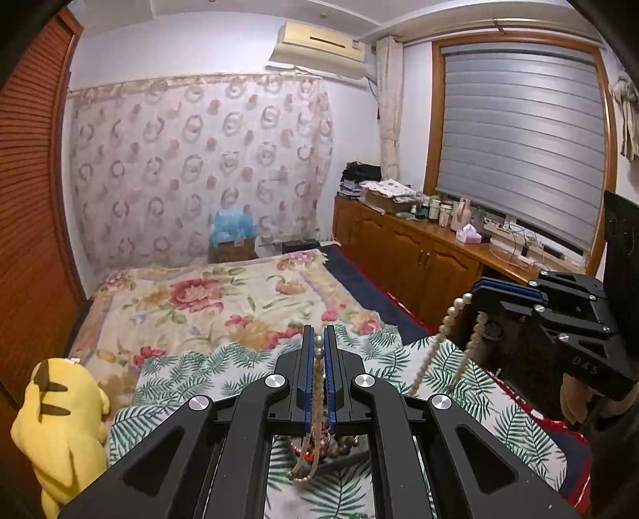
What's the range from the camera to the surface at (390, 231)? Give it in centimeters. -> Around 175 cm
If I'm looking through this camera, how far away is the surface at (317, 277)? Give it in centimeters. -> Around 131 cm
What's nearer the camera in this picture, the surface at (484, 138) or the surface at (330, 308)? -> The surface at (330, 308)
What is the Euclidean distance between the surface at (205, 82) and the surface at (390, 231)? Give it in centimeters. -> Around 188 cm
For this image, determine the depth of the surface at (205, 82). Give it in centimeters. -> Around 133 cm
